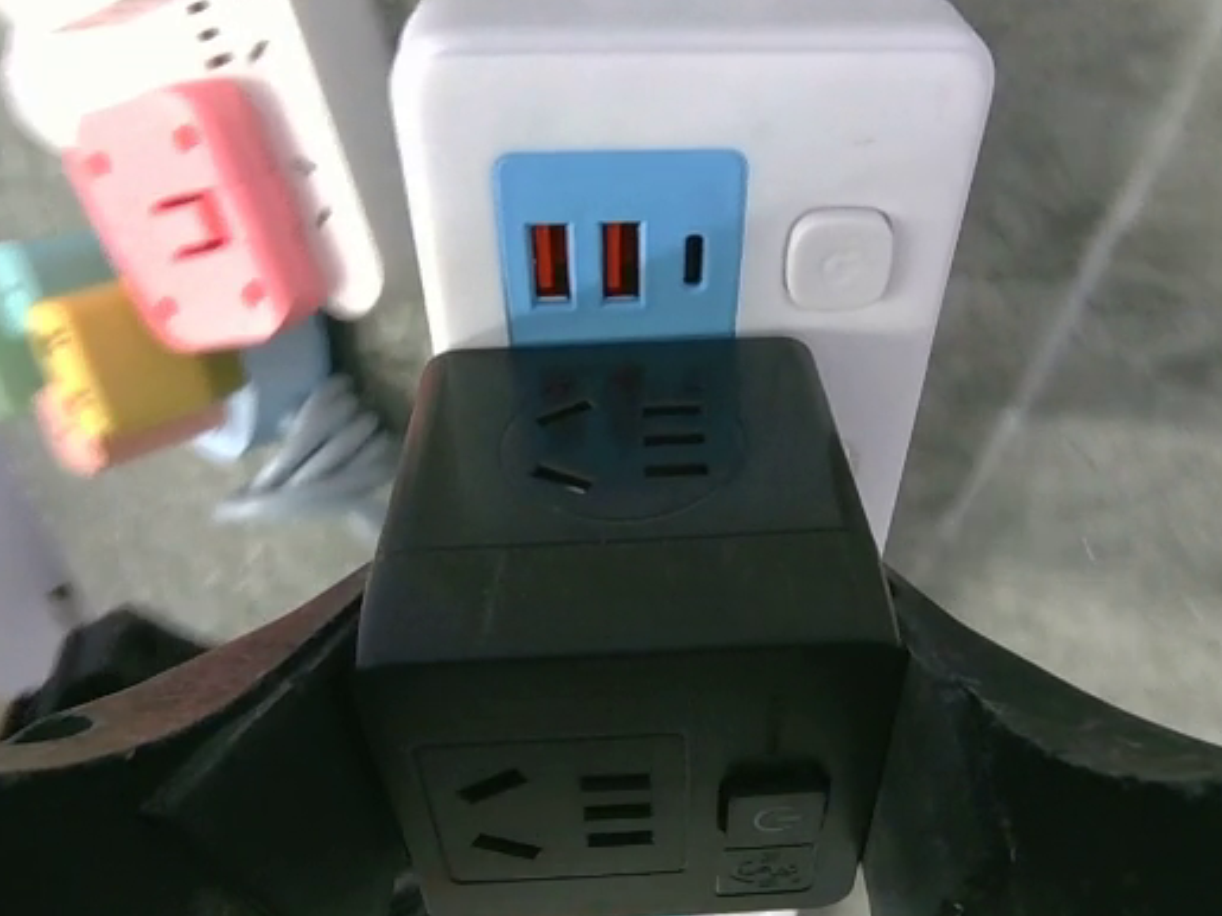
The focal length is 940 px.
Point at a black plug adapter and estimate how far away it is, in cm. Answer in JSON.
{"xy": [632, 675], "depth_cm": 9.3}
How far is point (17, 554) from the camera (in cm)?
70.4
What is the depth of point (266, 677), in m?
0.089
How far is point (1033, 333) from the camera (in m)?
0.179
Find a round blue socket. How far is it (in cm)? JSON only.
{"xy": [288, 366], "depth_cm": 29.8}
